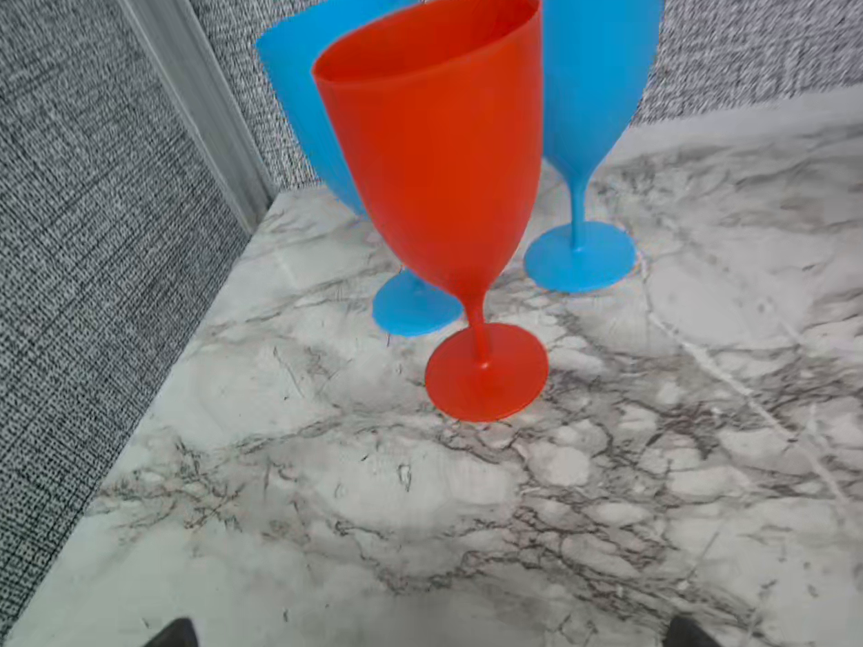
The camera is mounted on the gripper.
The red goblet lies ahead of the gripper tips, along the gripper axis, by 9.9 centimeters.
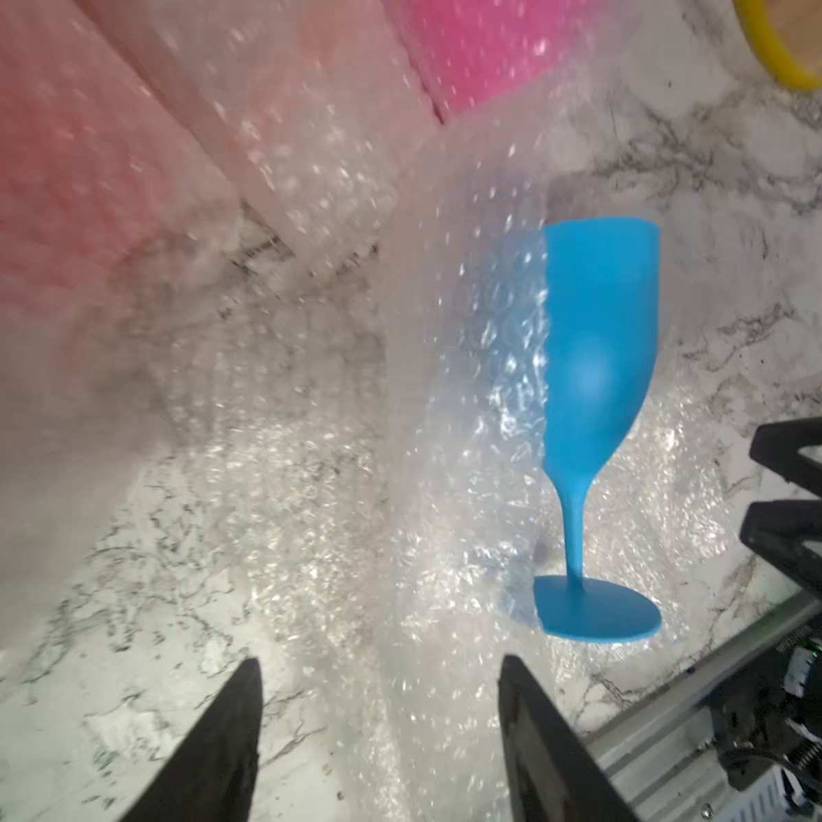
The bubble wrap near (x=290, y=83) lies ahead of the gripper tips, along the gripper axis, by 11.9 centimeters.
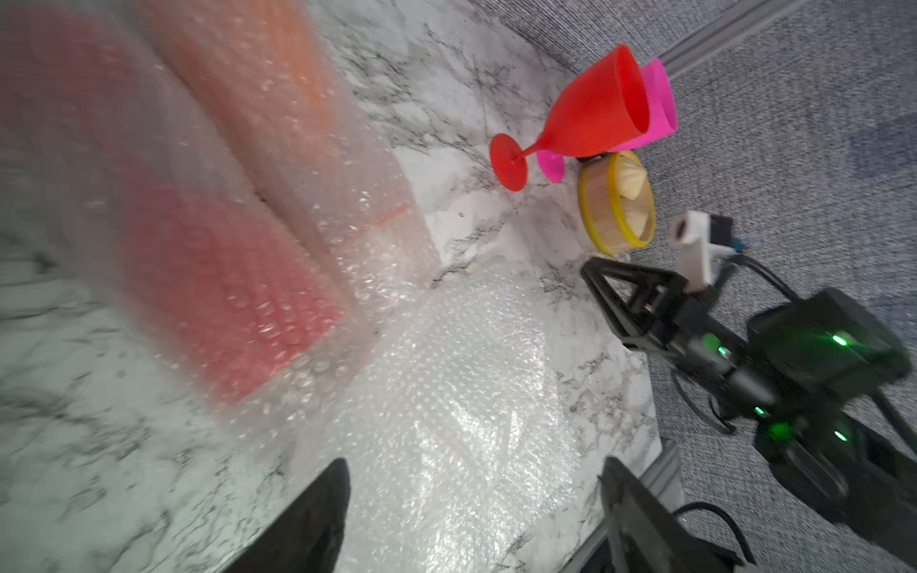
The bubble wrap near (x=450, y=432) lies ahead of the gripper tips, along the gripper axis, by 15.5 centimeters.
